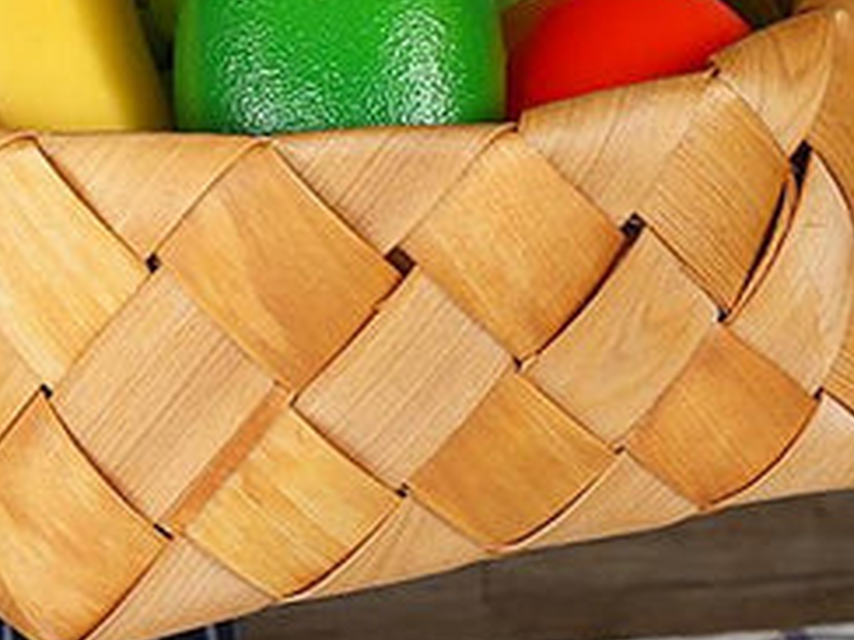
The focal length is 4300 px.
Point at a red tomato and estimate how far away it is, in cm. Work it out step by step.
Pixel: (610, 33)
Endpoints: (509, 54), (733, 12)
Size in the image = √((733 − 509)² + (54 − 12)²) = 228 px
True size ≈ 5.0 cm
Distance = focal length × true size ÷ size in the image = 4300 × 5.0 ÷ 228 = 94.3 cm
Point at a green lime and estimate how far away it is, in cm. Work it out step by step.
Pixel: (334, 12)
Endpoints: (180, 15), (495, 12)
Size in the image = √((495 − 180)² + (15 − 12)²) = 315 px
True size ≈ 6.7 cm
Distance = focal length × true size ÷ size in the image = 4300 × 6.7 ÷ 315 = 91.5 cm
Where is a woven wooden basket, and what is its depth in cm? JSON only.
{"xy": [299, 278], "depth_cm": 88.1}
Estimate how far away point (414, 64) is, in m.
0.913
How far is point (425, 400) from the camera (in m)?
0.900
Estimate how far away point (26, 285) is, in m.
0.883
